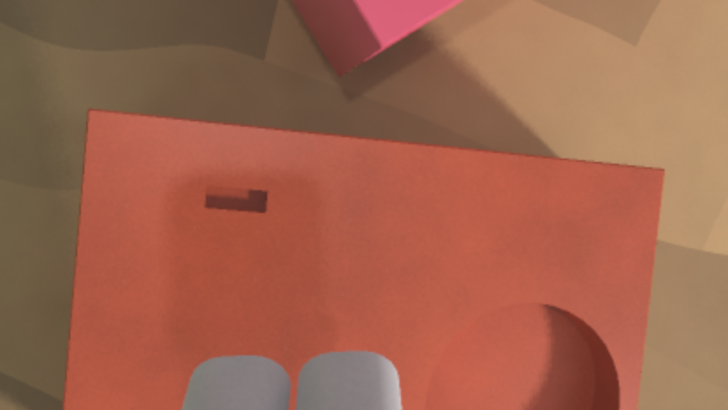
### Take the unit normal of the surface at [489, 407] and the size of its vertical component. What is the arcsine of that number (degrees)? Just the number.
90

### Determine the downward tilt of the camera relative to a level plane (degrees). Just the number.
79

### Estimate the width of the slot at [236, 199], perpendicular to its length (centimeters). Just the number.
0.5

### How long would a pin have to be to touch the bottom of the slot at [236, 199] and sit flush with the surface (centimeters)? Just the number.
0.4

